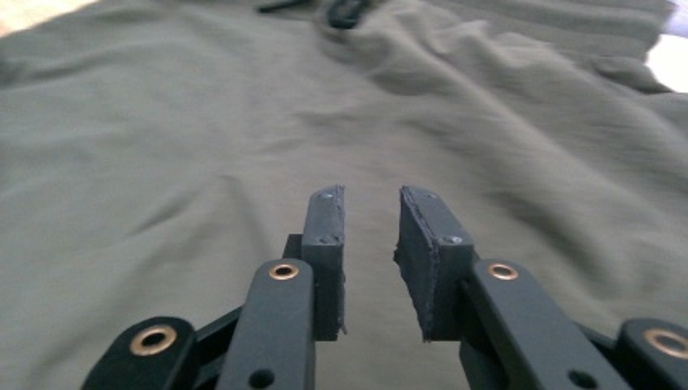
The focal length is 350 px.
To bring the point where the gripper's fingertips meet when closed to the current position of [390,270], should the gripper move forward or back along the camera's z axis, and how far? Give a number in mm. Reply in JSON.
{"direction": "forward", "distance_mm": 49}

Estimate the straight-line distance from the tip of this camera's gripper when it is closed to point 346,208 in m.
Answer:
0.071

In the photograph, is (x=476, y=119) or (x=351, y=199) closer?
(x=351, y=199)

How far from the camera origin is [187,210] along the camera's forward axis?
0.179 meters

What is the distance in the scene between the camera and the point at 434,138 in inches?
8.25

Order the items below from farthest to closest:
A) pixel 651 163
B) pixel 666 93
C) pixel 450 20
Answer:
pixel 450 20
pixel 666 93
pixel 651 163

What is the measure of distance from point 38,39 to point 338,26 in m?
0.259

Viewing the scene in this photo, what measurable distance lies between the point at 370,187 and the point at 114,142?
0.163m

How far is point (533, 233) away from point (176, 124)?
0.215 meters

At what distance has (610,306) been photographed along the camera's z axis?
146mm

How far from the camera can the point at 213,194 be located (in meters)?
0.185

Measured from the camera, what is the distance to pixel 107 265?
0.164m

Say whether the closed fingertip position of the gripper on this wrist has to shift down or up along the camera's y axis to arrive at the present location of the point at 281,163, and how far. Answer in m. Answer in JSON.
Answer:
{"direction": "up", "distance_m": 0.024}

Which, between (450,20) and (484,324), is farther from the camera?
(450,20)

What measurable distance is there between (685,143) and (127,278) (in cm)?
29.8

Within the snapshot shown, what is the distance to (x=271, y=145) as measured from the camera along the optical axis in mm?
205

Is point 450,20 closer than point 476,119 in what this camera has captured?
No

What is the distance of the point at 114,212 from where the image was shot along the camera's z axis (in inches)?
7.22

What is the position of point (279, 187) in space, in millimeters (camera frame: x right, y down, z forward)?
(-33, -4, 185)

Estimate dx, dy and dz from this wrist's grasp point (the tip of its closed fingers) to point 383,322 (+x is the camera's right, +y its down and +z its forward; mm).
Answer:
(8, 47, 35)

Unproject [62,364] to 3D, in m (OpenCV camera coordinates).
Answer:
(-0.114, 0.069, 0.143)

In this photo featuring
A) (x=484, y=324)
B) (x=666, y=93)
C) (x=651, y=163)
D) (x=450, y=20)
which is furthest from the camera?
(x=450, y=20)

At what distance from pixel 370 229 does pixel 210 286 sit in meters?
0.078

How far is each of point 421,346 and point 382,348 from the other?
0.051 feet

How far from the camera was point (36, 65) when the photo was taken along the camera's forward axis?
0.901 feet

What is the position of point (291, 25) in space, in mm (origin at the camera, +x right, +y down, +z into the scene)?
(-45, -145, 301)

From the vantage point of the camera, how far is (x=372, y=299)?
154 mm
